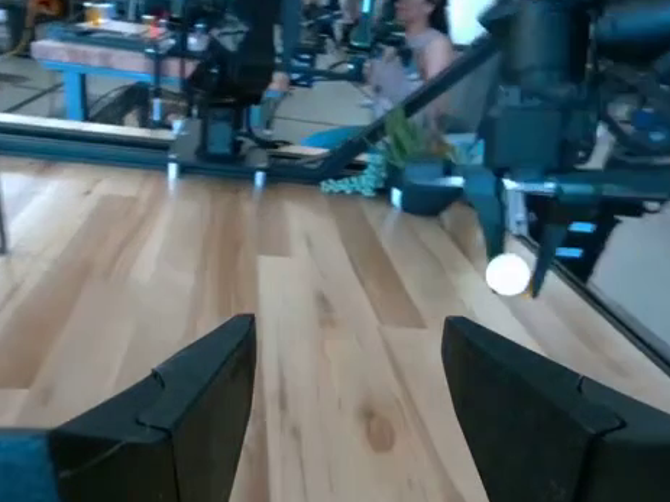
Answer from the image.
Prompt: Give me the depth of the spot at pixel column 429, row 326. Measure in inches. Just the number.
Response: 15.0

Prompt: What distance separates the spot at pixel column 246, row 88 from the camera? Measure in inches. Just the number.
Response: 21.8

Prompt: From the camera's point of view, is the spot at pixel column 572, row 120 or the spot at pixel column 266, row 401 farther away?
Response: spot at pixel column 572, row 120

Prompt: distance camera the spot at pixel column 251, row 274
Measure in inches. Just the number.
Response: 15.9

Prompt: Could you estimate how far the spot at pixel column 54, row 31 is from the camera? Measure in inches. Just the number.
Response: 59.3

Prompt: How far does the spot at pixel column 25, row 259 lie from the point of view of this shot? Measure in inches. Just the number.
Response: 14.3

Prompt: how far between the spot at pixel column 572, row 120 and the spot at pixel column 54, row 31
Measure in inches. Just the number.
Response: 68.1

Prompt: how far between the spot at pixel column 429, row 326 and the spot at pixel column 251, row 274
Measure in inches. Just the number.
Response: 6.1

